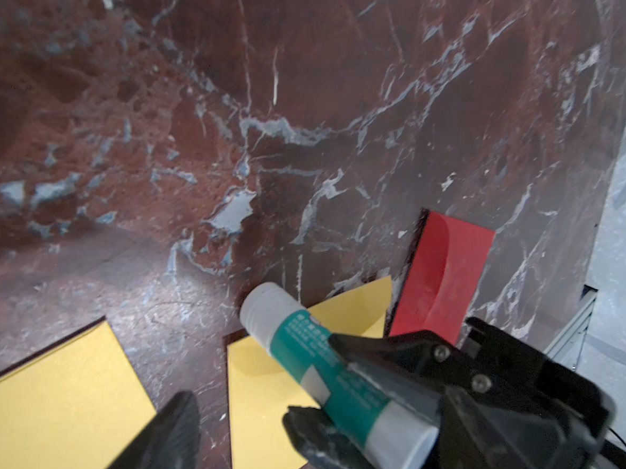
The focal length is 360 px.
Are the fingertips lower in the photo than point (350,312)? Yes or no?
Yes.
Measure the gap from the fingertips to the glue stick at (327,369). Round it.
Straight-line range from the fingertips to the glue stick at (327,369): 4 cm.
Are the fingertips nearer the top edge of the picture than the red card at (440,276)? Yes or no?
No.
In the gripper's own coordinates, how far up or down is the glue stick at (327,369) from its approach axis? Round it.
The up/down move of the end effector in its own frame that lines it up with the glue stick at (327,369) is 2 cm down.
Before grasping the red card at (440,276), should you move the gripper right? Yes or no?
Yes.
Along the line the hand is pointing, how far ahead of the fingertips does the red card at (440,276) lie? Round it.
In the gripper's forward direction, the gap from the tips to the red card at (440,276) measures 15 cm.
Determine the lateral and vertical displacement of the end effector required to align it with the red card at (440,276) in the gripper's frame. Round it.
To line the gripper up with the red card at (440,276) in its own frame, it should move 9 cm right and 7 cm down.
